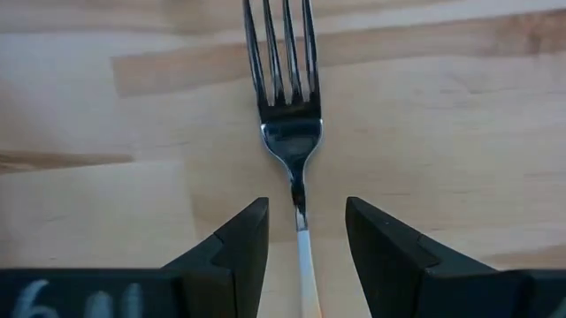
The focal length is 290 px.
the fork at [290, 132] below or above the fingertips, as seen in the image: Above.
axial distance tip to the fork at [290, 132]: 2 centimeters.
